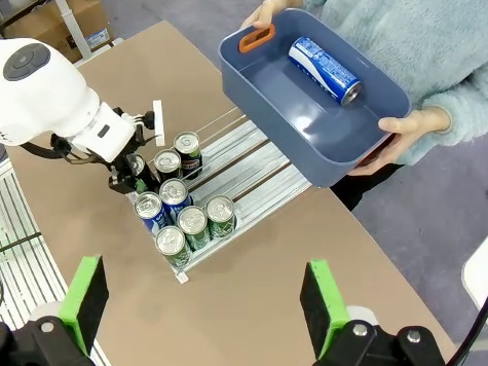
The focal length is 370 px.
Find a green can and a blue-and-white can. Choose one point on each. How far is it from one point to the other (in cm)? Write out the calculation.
Green can: pixel (192, 219), depth ≈ 63.9 cm
Blue-and-white can: pixel (340, 83), depth ≈ 58.5 cm
Gap in the image plane ≈ 34.2 cm
Depth gap = 63.9 - 58.5 = 5.4 cm
Total distance = sqrt(gap in the image plane^2 + depth gap^2) = sqrt(34.2^2 + 5.4^2) = 34.6 cm
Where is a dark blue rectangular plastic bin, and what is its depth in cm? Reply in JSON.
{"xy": [325, 137], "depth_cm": 59.6}
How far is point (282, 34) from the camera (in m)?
0.655
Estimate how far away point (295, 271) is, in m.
0.714
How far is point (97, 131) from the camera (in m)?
0.521
